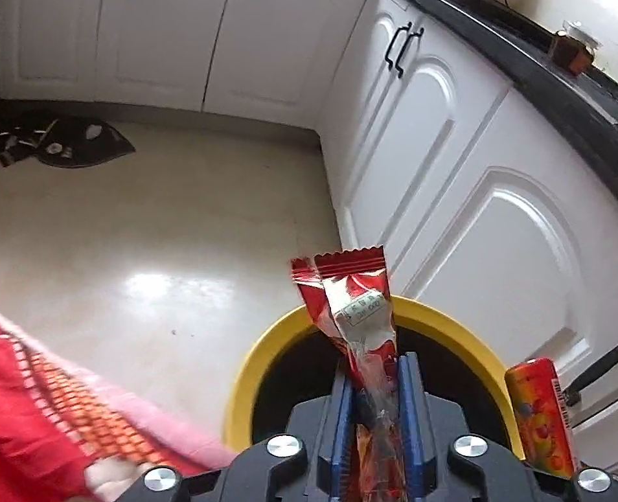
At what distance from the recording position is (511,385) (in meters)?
0.177

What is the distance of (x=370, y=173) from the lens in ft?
2.925

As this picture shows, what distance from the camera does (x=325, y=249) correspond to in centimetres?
113.5

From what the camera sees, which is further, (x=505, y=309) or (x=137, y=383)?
(x=137, y=383)

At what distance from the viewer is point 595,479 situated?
0.053 meters

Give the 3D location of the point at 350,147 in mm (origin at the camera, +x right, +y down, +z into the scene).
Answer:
(105, -279, 1046)

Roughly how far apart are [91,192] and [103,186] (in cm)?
4.6

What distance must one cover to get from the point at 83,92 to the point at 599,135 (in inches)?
57.24

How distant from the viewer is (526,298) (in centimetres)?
39.1

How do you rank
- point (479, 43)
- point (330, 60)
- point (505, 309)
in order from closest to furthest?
point (505, 309), point (479, 43), point (330, 60)

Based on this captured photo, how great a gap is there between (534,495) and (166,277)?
966mm

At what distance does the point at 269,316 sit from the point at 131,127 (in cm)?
89.0

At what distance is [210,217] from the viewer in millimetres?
1112

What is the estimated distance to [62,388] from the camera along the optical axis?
18.0cm

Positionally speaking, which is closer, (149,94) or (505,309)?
(505,309)

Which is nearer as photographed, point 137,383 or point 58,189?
point 137,383

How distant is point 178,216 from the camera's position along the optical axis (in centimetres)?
108.4

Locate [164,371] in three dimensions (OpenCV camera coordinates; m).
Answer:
(-0.309, 0.243, 0.772)

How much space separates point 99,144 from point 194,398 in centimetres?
91.7

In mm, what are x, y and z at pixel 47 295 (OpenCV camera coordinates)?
(-627, 91, 796)

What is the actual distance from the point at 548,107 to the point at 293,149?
3.740 ft

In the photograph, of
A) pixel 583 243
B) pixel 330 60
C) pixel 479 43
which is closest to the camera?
pixel 583 243

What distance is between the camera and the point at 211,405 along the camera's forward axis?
29.51 inches
